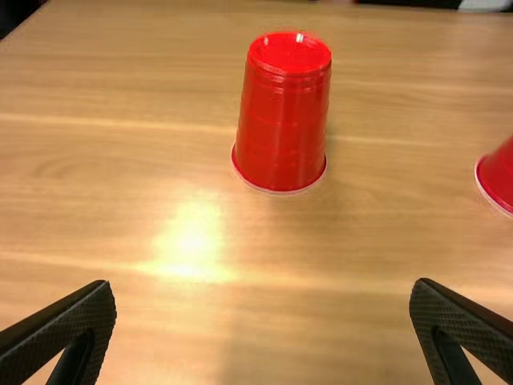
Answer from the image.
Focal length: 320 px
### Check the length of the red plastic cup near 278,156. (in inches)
5.3

